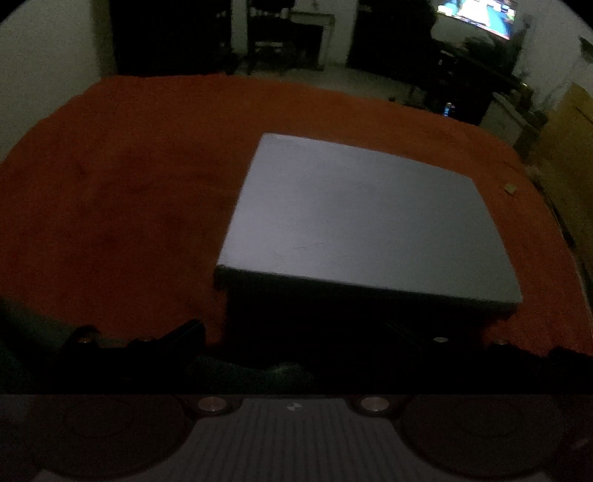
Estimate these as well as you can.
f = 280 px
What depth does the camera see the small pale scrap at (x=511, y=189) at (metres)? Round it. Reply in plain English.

The small pale scrap at (x=511, y=189) sits about 0.64 m away.

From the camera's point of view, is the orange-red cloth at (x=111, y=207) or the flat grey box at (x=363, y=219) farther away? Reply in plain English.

The orange-red cloth, it's more distant.

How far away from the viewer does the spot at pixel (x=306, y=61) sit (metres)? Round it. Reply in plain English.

The depth is 2.46 m.

